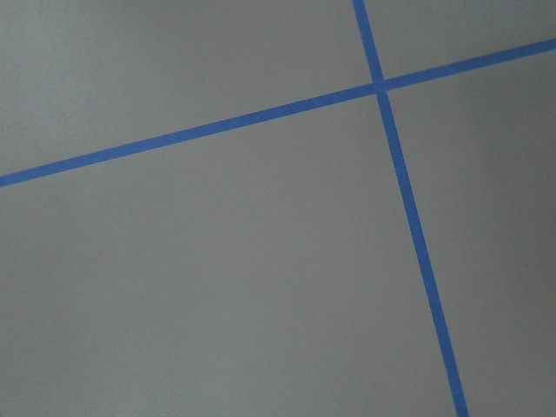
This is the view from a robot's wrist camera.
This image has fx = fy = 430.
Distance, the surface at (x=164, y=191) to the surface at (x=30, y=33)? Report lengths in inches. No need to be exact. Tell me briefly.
Approximately 7 inches.
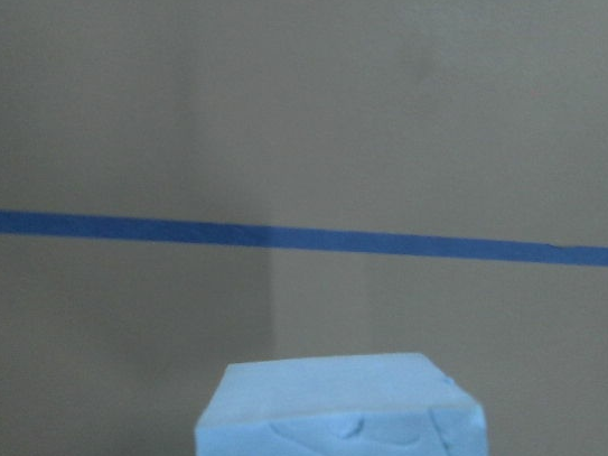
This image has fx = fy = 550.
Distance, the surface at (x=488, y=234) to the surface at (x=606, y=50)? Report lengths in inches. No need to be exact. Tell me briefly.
Approximately 4 inches.
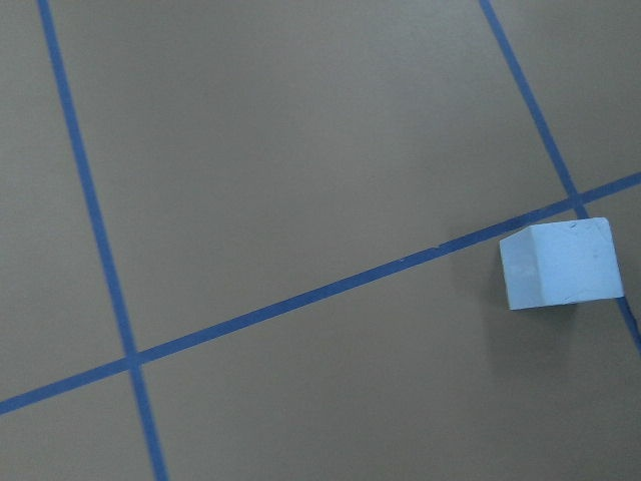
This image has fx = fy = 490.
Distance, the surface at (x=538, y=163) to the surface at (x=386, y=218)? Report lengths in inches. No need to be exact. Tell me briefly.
Approximately 6 inches.
